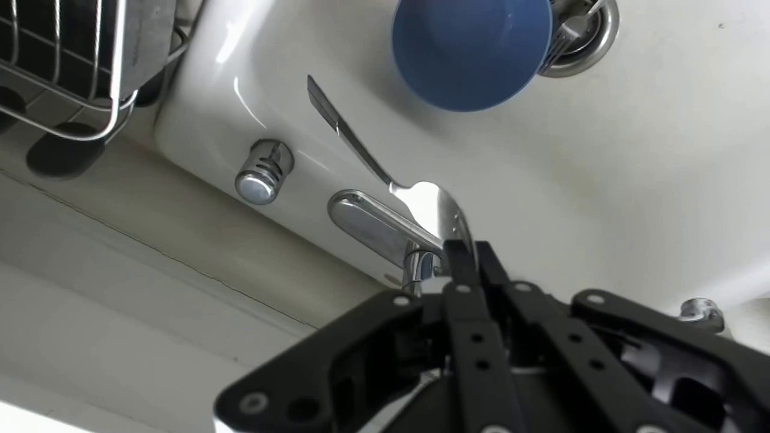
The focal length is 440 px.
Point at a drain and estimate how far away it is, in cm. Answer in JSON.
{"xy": [584, 53], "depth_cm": 53.5}
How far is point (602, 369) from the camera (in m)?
0.087
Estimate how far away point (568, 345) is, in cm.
9.5
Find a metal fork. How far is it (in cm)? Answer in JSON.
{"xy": [573, 27], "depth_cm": 52.0}
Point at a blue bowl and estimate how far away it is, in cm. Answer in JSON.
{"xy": [469, 42], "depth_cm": 53.9}
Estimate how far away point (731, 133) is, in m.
0.564
